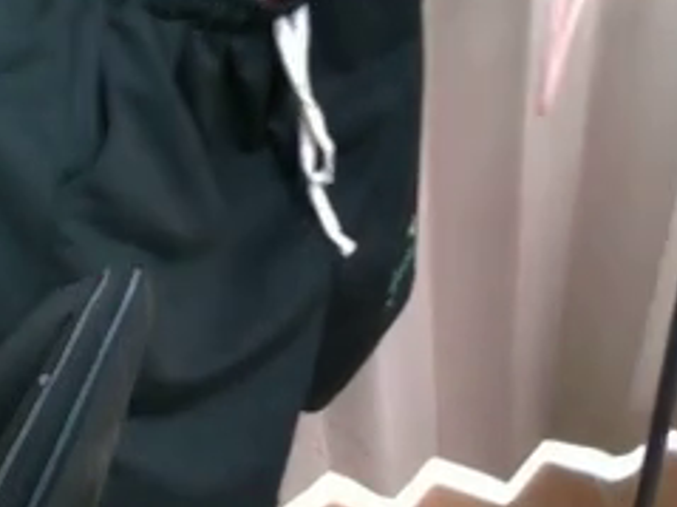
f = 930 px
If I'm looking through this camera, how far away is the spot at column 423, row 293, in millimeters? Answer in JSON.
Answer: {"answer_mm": 1350}
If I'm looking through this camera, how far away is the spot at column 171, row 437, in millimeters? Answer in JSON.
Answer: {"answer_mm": 666}
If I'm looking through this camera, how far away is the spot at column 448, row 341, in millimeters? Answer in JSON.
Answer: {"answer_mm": 1395}
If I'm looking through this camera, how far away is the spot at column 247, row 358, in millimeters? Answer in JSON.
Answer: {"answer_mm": 695}
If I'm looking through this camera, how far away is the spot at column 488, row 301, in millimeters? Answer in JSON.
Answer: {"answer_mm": 1322}
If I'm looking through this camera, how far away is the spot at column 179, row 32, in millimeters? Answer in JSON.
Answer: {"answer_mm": 582}
